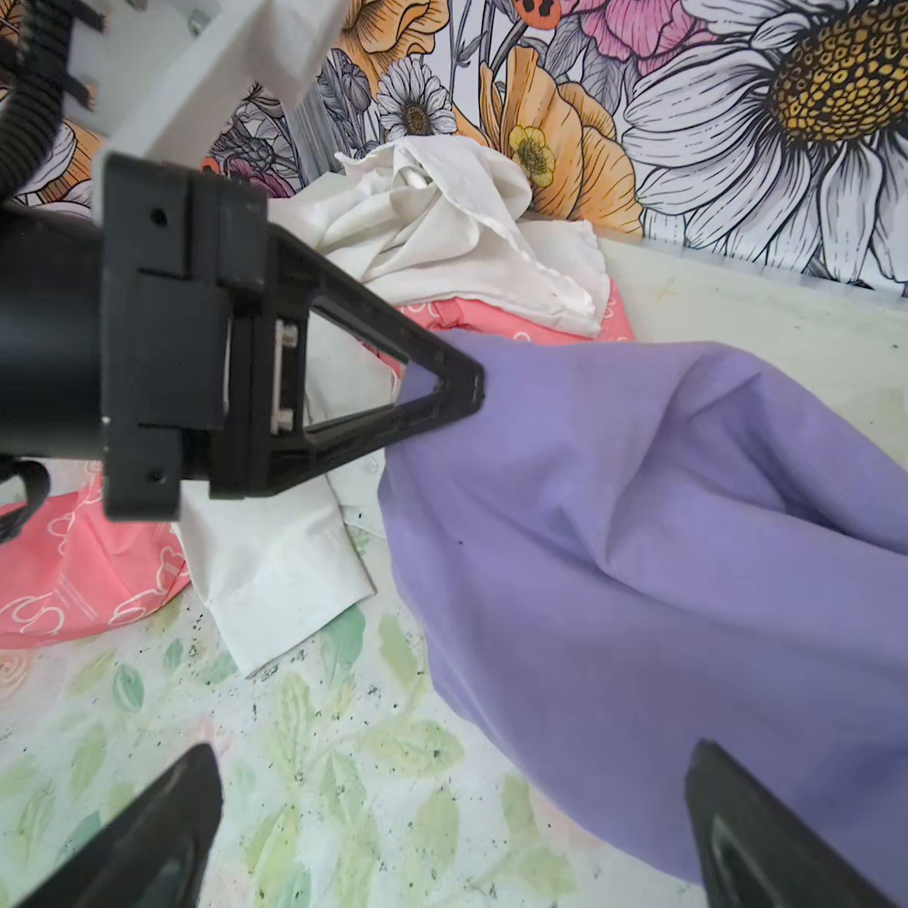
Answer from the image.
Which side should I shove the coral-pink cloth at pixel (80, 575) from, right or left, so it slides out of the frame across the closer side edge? Right.
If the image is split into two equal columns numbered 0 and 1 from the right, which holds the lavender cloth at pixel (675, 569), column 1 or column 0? Column 0.
